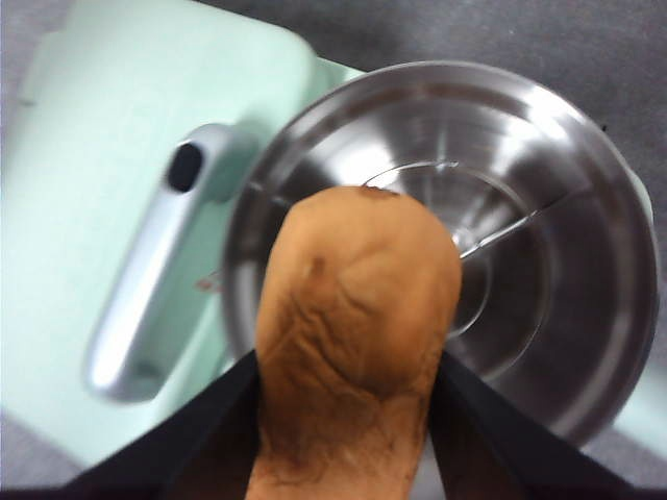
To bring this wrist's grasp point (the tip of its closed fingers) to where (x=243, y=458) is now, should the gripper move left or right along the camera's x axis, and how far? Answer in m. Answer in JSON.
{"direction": "left", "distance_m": 0.022}

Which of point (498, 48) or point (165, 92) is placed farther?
point (498, 48)

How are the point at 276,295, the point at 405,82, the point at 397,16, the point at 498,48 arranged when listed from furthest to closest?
the point at 397,16
the point at 498,48
the point at 405,82
the point at 276,295

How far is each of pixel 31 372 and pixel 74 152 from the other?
4.94 inches

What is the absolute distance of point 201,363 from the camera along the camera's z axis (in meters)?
0.254

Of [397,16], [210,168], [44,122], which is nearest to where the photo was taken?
[210,168]

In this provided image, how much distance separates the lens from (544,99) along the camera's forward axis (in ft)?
0.525

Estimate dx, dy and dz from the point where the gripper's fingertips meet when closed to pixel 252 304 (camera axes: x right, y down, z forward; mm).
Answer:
(-37, -7, 67)

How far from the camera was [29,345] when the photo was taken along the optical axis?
264 mm

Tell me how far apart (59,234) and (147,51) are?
0.369 ft

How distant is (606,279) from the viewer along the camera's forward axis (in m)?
0.163

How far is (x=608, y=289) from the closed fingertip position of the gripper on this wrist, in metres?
0.100

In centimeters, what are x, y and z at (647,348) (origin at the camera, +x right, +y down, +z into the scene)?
(9.7, 3.2, 15.0)

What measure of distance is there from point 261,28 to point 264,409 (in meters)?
0.207

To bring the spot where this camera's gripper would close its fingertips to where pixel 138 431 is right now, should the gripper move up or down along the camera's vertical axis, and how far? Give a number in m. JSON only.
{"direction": "down", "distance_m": 0.066}

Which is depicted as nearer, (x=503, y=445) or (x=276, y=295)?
(x=503, y=445)

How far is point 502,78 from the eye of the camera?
6.51 inches

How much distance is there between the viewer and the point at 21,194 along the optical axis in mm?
272

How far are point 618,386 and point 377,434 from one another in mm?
101

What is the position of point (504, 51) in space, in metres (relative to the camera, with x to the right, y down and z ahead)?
(0.106, -0.129, 0.308)

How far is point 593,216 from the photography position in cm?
16.4

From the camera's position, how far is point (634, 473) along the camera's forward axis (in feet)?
0.898

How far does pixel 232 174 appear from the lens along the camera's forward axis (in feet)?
0.709

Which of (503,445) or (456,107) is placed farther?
(456,107)

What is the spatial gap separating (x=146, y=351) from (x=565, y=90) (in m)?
0.287

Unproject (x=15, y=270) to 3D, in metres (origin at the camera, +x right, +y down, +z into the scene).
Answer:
(-0.187, 0.012, 0.269)

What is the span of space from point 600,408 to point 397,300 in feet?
0.341
